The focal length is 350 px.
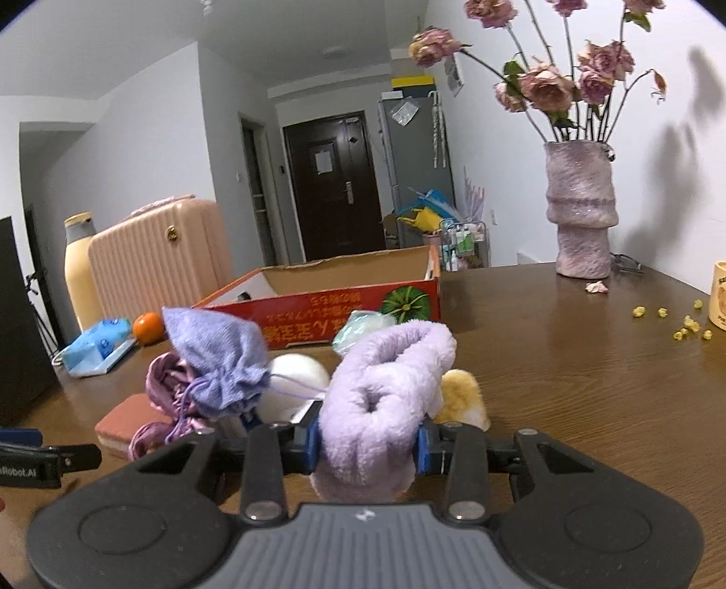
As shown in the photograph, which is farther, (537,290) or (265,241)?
(265,241)

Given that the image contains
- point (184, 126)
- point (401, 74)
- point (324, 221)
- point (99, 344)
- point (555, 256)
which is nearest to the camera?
point (99, 344)

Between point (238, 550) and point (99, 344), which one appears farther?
point (99, 344)

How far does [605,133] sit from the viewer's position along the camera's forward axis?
0.428 m

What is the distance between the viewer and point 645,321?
32.6cm

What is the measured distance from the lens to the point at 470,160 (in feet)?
7.014

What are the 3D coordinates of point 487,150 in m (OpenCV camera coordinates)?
(0.674, -0.801, 1.699)

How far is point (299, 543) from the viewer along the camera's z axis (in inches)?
1.74

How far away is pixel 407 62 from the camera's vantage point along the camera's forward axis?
3.160m

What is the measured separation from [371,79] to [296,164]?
1638 mm

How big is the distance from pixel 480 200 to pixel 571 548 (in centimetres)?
226.8

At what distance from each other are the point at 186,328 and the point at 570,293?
1.657ft

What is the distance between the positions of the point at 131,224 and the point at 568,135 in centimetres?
80.2

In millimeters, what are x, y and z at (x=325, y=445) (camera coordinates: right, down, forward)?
(-12, 48, 102)

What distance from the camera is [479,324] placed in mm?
409

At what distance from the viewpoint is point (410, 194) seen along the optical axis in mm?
2994

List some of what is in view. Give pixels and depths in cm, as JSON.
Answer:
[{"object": "fluffy lilac plush roll", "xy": [390, 391], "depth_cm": 11.5}, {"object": "wooden table", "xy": [574, 387], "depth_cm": 24.9}]

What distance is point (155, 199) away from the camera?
8.696 feet
